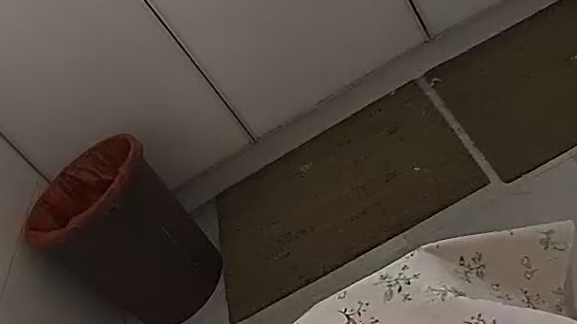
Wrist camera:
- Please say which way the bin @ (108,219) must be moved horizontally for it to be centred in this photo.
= right
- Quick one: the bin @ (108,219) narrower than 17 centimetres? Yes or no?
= No.
